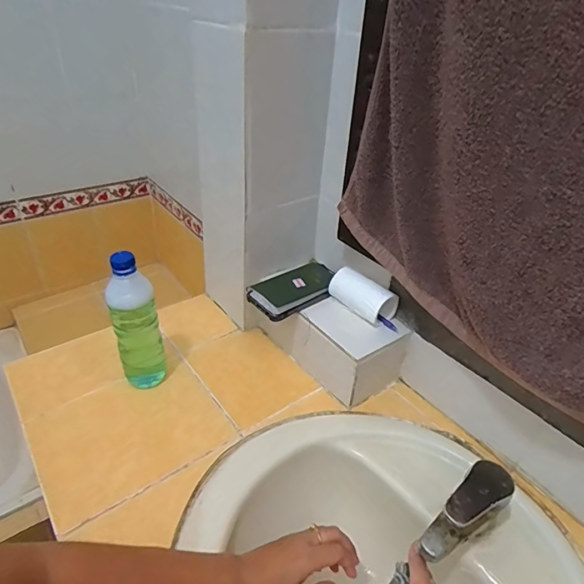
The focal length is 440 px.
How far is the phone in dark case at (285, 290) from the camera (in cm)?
73.7
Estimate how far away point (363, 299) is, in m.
0.675
